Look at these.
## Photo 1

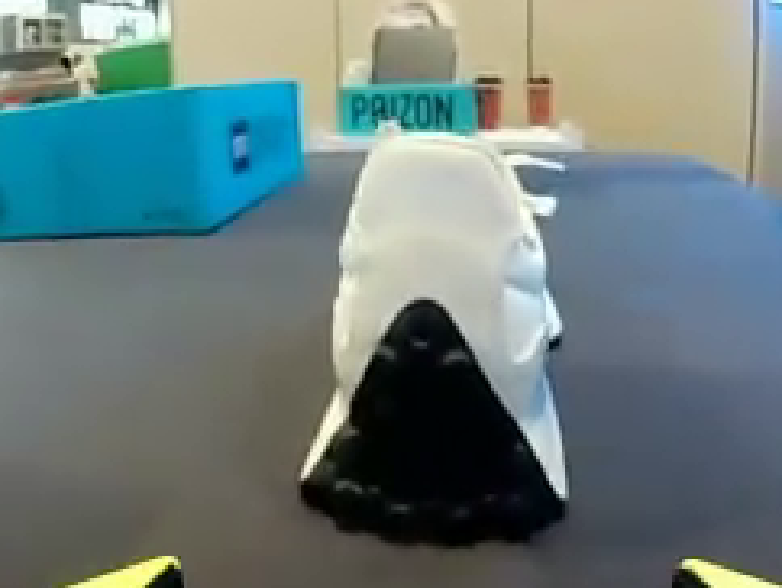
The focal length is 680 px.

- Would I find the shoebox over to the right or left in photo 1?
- left
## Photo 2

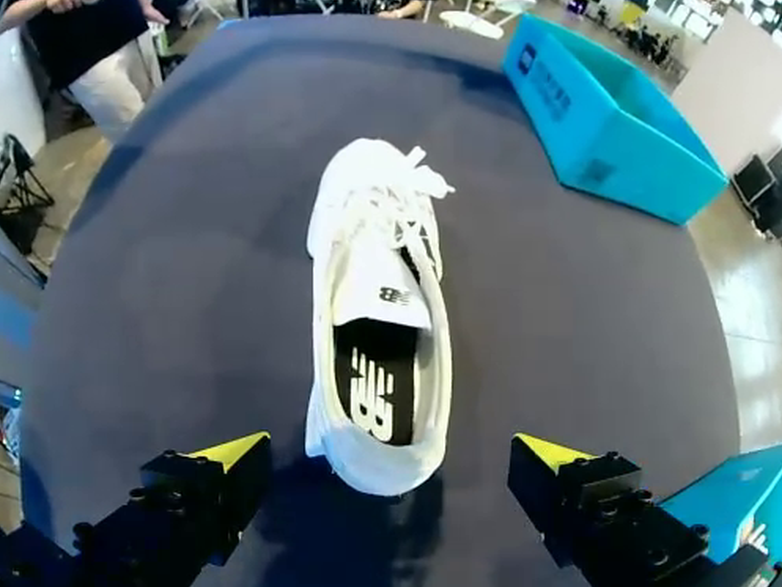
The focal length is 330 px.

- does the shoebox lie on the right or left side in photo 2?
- right
